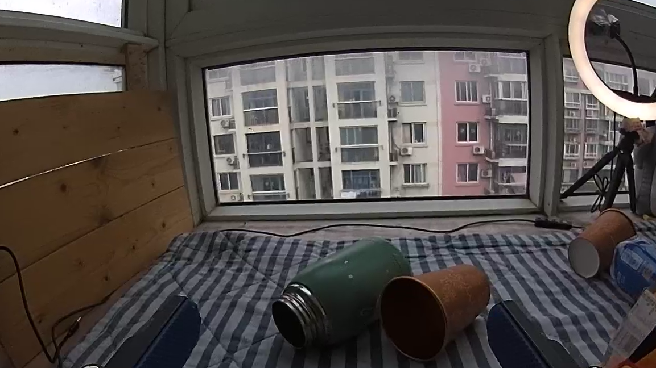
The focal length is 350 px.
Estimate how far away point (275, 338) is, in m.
0.29
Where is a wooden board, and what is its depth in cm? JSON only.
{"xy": [78, 207], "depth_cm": 34.6}
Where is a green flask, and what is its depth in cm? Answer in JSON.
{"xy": [328, 301], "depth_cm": 26.6}
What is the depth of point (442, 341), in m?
0.26
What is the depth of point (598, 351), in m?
0.22
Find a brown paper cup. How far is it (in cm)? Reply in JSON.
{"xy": [426, 309], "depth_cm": 29.4}
